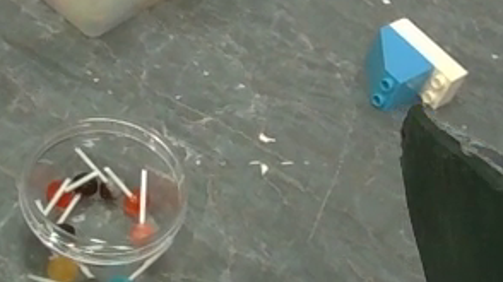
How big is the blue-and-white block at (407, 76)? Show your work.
Real size ≈ 6.4 cm
Edges: (373, 45), (439, 105)
Size in the image = √((439 − 373)² + (105 − 45)²) = 89 px
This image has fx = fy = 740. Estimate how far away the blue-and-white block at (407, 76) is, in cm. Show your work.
Depth = focal length × real size / size in the image = 740 × 6.4 / 89 = 53.2 cm
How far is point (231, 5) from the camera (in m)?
0.577
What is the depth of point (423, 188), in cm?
13.4
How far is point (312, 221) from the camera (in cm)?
44.5
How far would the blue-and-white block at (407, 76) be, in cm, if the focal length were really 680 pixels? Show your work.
Depth = focal length × real size / size in the image = 680 × 6.4 / 89 = 48.9 cm
